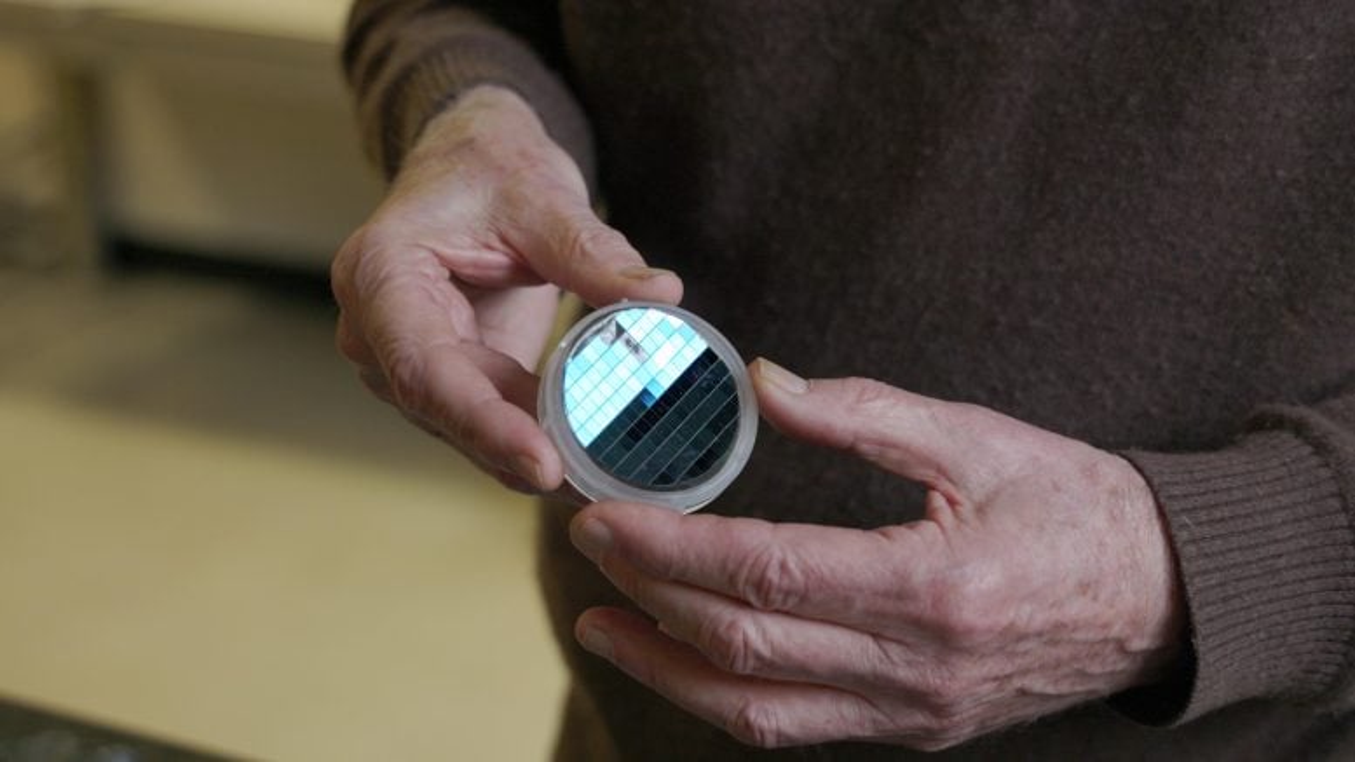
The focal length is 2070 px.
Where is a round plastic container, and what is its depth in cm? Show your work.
Pixel: (647, 407)
Edges: (551, 353), (745, 462)
Apparent size = √((745 − 551)² + (462 − 353)²) = 223 px
True size ≈ 6.0 cm
Depth = focal length × true size ÷ apparent size = 2070 × 6.0 ÷ 223 = 55.7 cm
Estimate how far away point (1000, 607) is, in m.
0.539
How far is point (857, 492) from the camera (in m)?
0.645
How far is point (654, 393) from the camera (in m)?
0.561
